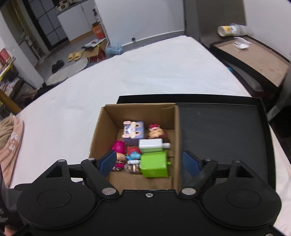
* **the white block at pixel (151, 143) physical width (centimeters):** 2.6
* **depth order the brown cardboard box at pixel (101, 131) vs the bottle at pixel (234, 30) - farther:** bottle
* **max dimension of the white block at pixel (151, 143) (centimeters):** 6.3
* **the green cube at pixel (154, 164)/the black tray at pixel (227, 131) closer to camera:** green cube
